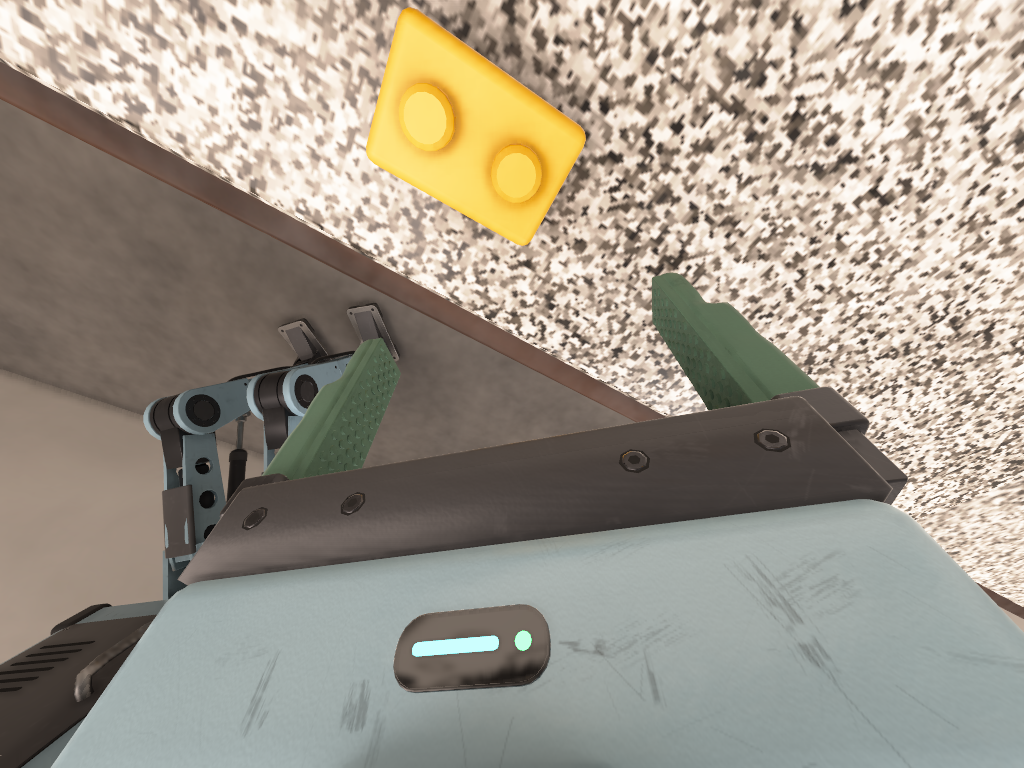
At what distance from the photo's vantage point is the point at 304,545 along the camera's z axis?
0.062 metres

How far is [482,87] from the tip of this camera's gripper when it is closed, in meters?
0.103

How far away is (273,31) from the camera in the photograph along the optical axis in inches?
6.73

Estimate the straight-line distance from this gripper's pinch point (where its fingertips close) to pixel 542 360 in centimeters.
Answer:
18.4

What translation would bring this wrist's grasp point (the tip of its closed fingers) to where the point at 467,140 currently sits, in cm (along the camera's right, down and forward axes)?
(-2.1, -8.7, 1.3)

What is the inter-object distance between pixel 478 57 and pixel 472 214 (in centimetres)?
6.0

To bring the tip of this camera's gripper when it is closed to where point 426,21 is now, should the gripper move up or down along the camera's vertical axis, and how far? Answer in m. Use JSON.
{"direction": "up", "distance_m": 0.119}

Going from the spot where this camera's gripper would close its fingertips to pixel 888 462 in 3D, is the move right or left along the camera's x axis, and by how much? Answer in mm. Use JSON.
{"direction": "right", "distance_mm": 63}

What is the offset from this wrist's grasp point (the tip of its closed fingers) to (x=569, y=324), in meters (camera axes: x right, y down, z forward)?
(0.041, -0.021, 0.115)

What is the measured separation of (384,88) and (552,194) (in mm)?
84

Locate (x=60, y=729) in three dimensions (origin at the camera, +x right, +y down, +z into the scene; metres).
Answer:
(-0.424, 0.324, 0.339)

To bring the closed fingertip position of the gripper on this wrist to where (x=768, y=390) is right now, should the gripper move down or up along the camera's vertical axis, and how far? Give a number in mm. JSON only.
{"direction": "down", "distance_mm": 24}

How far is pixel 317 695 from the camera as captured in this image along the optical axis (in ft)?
0.141

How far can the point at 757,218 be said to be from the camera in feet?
0.726

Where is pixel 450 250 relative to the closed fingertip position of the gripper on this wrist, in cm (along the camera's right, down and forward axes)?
(-4.1, -6.3, 8.2)

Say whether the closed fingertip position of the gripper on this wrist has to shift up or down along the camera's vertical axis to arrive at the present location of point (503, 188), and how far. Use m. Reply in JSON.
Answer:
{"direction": "up", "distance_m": 0.068}

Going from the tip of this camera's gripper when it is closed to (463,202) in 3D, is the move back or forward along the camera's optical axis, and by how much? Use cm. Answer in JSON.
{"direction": "forward", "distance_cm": 2.8}

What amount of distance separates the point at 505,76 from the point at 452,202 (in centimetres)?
5.5

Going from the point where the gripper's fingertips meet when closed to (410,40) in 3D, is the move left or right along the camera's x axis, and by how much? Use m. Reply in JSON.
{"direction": "left", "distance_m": 0.042}

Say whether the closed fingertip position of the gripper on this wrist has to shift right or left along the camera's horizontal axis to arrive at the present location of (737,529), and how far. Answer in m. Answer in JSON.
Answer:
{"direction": "right", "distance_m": 0.028}
